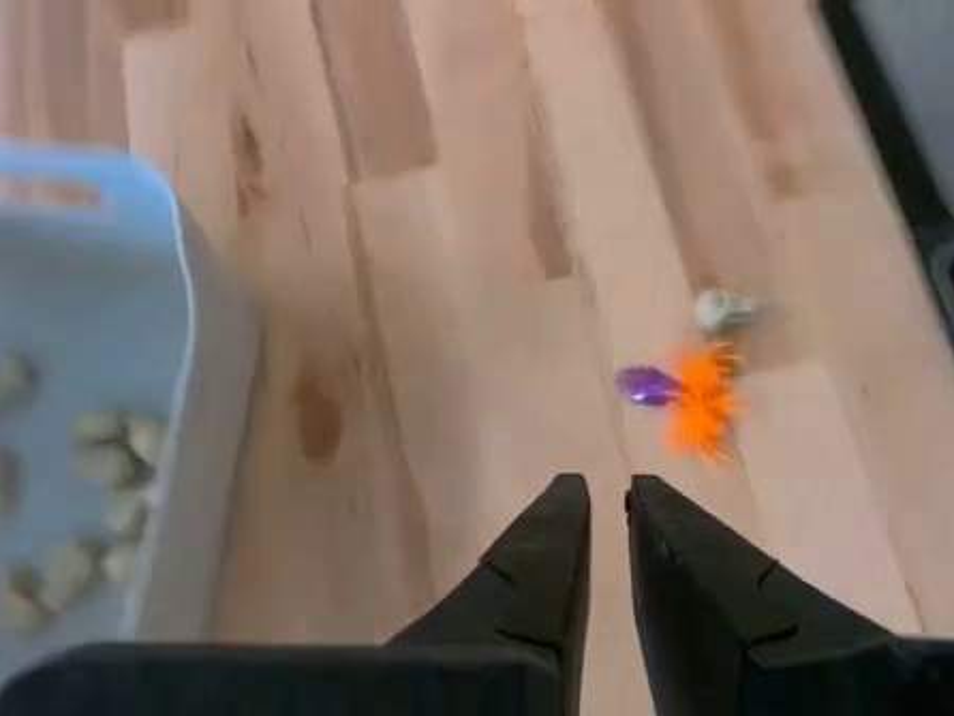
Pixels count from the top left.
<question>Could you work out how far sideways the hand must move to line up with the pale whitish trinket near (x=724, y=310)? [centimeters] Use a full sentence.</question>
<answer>Laterally, the pale whitish trinket near (x=724, y=310) lies away from the gripper tips by 5.6 cm to the right.</answer>
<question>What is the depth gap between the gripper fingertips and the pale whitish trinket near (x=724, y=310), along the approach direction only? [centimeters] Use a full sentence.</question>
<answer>Moving straight along its axis, the tool tip reaches the level of the pale whitish trinket near (x=724, y=310) after 16.4 cm.</answer>
